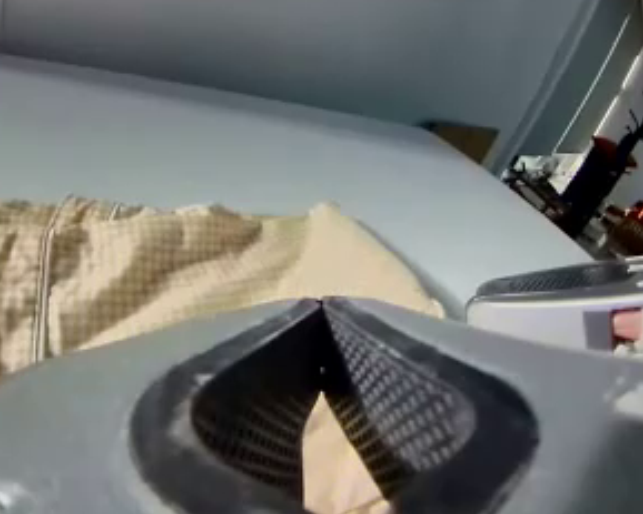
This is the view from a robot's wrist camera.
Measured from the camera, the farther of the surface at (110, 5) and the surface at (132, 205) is the surface at (110, 5).
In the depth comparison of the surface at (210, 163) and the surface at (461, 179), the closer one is the surface at (210, 163).
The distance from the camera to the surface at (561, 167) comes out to 3.39 m.
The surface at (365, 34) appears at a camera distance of 0.62 m.
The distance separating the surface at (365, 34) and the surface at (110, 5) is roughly 0.52 m.
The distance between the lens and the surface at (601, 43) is 1.81 m.
